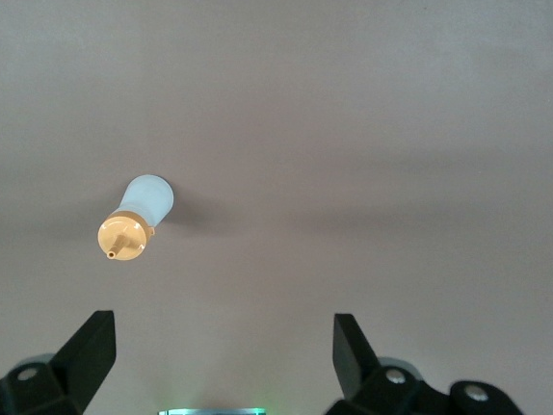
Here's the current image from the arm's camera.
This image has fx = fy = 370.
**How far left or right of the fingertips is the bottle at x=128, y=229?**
Left 4.8 in

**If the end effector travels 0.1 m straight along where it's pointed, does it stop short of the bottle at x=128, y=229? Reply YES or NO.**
YES

